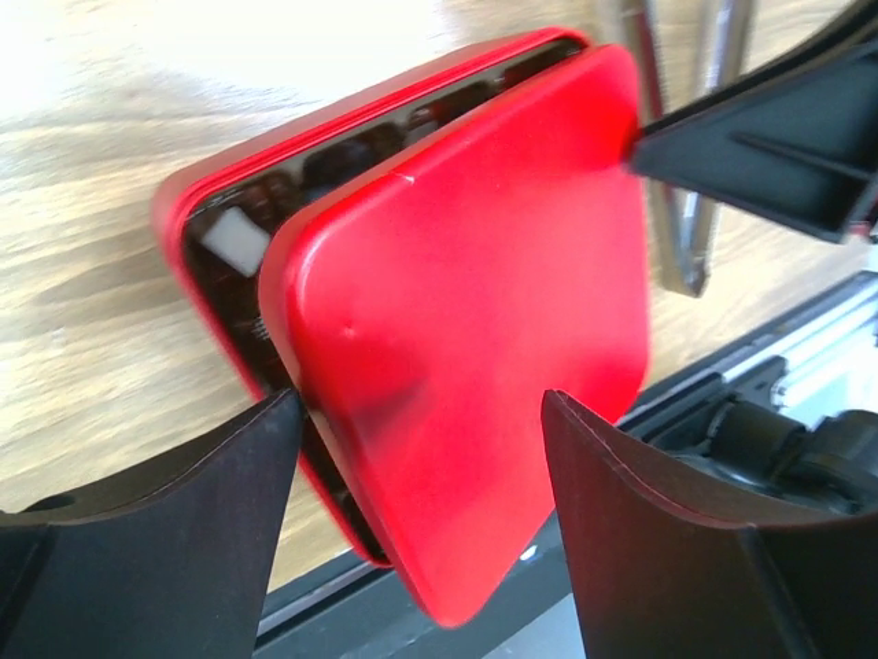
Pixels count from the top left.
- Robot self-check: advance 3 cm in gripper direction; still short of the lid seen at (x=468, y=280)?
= Yes.
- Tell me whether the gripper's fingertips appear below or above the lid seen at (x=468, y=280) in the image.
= Below.
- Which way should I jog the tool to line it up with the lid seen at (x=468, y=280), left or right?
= right
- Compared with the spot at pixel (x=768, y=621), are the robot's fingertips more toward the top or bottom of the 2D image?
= Top.
